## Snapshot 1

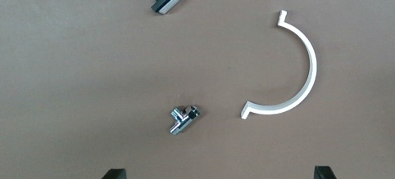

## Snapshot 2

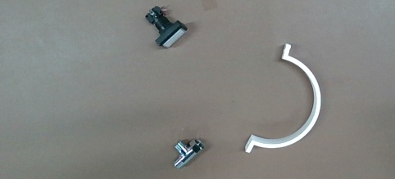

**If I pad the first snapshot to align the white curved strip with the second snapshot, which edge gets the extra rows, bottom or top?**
top

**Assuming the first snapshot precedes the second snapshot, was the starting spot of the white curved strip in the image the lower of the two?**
no

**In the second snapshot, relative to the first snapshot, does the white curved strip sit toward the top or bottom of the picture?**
bottom

